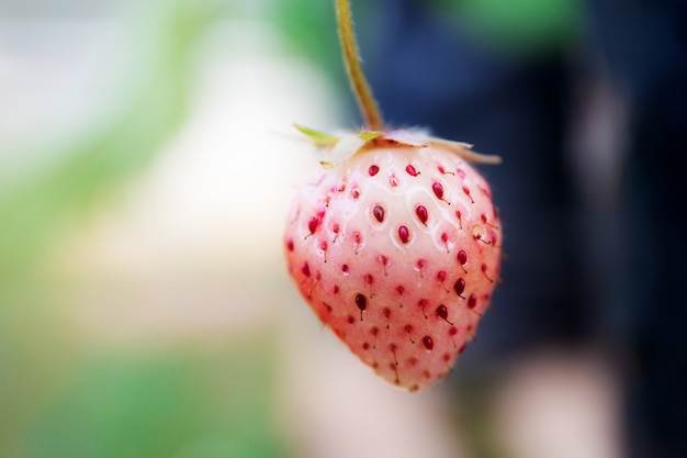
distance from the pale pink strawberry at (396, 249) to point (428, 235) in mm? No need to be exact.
Approximately 3 mm
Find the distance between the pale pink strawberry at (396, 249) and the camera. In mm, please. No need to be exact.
Approximately 108 mm
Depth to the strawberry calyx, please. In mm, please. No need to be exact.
Approximately 112 mm
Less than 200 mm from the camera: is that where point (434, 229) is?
Yes
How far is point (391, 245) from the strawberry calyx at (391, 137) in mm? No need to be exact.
Approximately 11 mm
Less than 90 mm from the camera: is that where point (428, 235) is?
No
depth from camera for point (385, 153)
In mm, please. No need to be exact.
Approximately 113 mm
